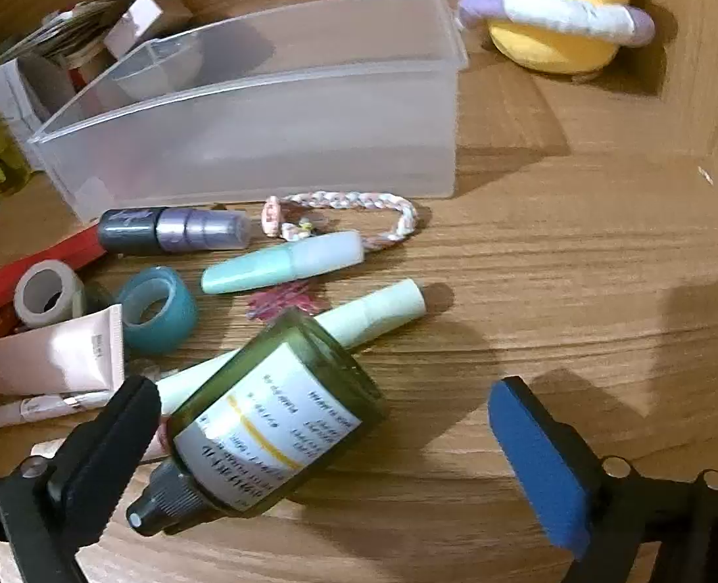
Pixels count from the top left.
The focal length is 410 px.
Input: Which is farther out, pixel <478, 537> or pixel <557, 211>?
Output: pixel <557, 211>
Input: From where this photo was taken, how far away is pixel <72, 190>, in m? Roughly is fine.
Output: around 0.22 m
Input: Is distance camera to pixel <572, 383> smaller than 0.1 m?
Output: no
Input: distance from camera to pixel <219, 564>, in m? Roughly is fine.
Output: around 0.11 m
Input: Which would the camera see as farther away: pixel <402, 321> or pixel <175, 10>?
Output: pixel <175, 10>
